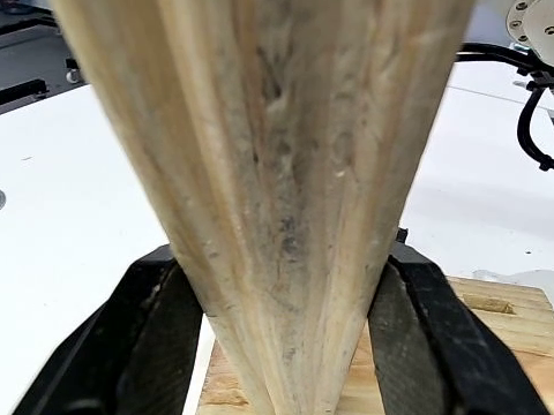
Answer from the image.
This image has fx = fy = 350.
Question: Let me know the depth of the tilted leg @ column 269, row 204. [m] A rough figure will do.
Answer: The camera is 0.06 meters from the tilted leg @ column 269, row 204.

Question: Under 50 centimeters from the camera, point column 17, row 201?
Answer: Yes

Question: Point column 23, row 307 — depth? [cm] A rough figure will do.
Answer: The camera is 23 centimeters from point column 23, row 307.

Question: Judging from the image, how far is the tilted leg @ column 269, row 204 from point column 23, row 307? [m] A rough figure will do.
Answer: Roughly 0.24 meters in a straight line.

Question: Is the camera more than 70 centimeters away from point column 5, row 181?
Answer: No

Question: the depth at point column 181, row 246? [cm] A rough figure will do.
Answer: Approximately 6 centimeters.

